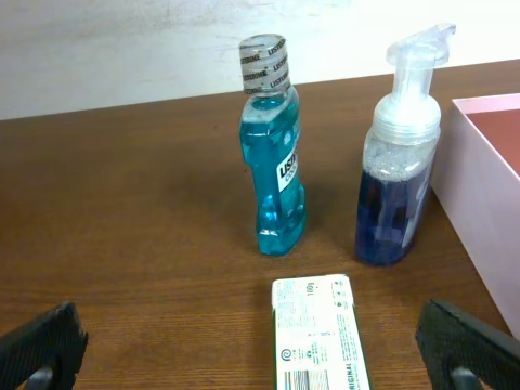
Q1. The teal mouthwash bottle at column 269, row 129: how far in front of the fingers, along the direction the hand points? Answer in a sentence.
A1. The forward offset of the teal mouthwash bottle at column 269, row 129 from the gripper's fingertips along the tool axis is 16.1 centimeters.

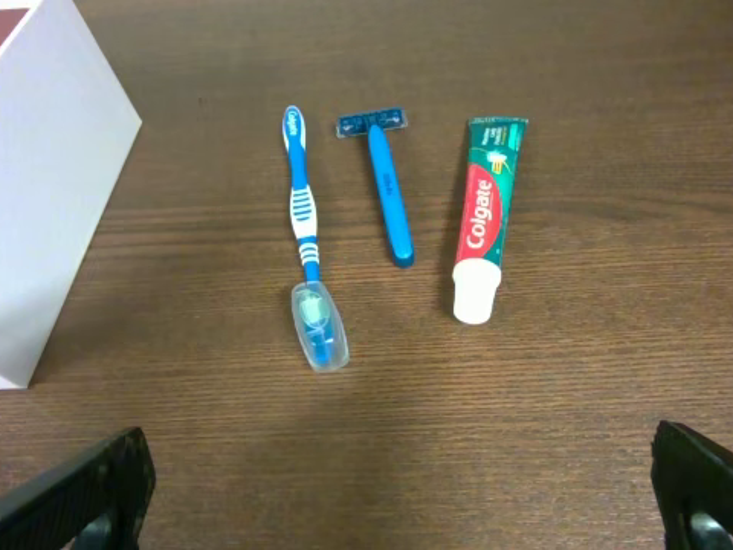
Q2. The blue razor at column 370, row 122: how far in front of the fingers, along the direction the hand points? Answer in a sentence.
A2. The forward offset of the blue razor at column 370, row 122 from the gripper's fingertips along the tool axis is 24.1 centimeters.

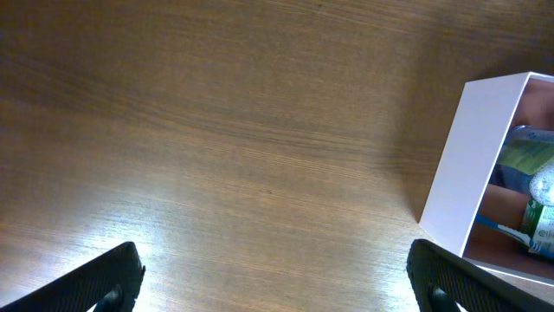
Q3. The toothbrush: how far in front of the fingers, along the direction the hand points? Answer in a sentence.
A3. The forward offset of the toothbrush from the gripper's fingertips along the tool axis is 19.8 centimeters.

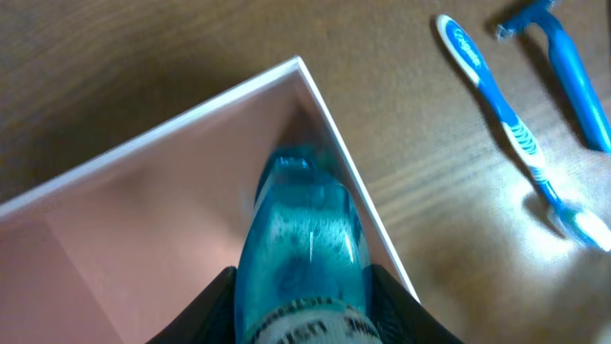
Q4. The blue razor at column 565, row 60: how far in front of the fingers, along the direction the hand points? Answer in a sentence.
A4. The forward offset of the blue razor at column 565, row 60 from the gripper's fingertips along the tool axis is 13.5 centimeters.

